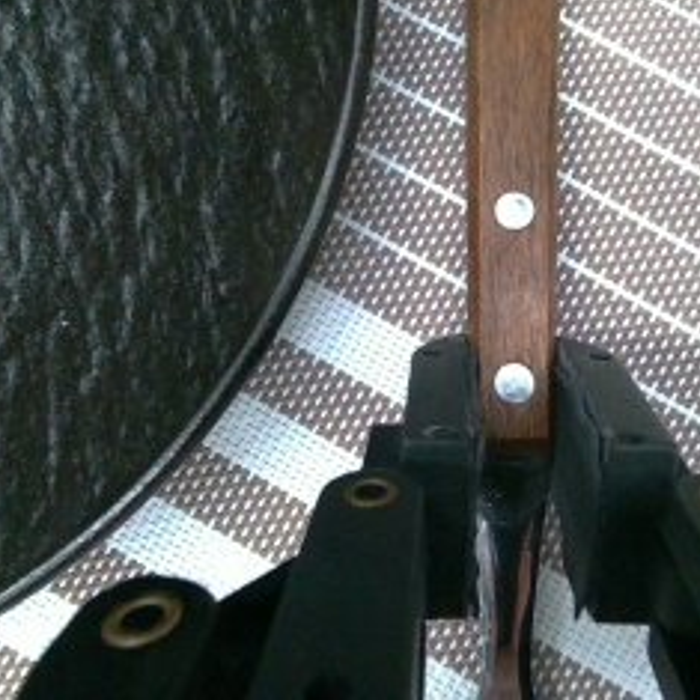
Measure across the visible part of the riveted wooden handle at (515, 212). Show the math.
True size ~ 1.2 cm
Edge pixels: (469, 212), (555, 212)
Apparent size = 555 - 469 = 86 px
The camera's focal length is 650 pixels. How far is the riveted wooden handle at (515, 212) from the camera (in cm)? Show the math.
Depth = focal length * true size / apparent size = 650 * 1.2 / 86 = 9.1 cm
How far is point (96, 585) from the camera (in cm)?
11.3
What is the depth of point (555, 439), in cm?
8.8
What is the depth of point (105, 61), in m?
0.106
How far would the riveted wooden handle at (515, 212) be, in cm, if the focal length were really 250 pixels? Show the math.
Depth = focal length * true size / apparent size = 250 * 1.2 / 86 = 3.5 cm
